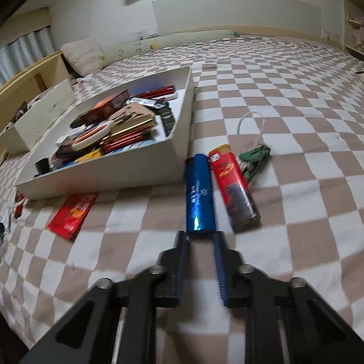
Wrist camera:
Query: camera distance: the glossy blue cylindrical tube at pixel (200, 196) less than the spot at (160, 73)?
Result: Yes
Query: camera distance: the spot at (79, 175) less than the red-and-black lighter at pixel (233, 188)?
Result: No
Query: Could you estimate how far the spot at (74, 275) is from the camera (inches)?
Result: 4.7 inches
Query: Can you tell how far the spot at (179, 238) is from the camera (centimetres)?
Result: 10.8 centimetres
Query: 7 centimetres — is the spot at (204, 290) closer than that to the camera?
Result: No
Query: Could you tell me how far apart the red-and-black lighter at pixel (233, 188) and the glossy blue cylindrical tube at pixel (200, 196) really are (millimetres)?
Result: 27 millimetres
